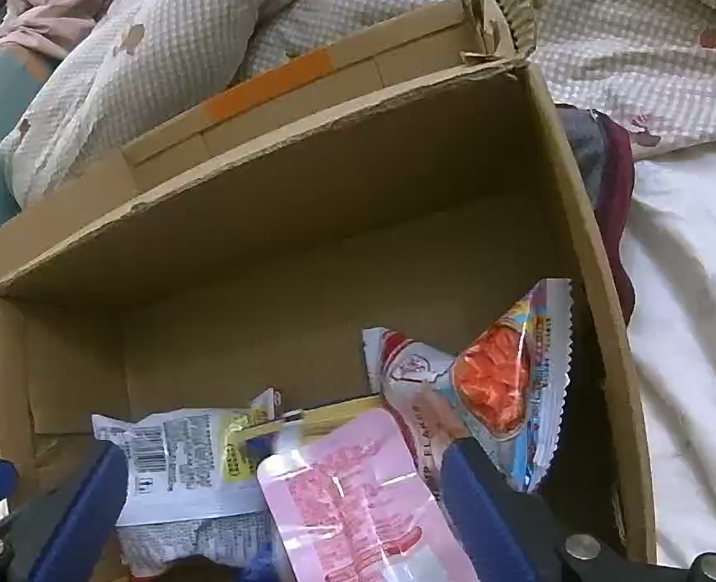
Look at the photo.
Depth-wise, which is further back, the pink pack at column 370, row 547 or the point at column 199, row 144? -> the point at column 199, row 144
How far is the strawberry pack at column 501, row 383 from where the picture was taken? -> 6.2 in
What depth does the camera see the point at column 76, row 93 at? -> 18.5 in
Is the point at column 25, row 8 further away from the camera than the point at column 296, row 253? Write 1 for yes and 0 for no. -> 1
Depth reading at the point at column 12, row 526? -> 2.6 in
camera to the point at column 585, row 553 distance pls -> 2.9 in
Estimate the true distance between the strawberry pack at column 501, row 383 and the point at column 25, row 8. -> 39.9 in
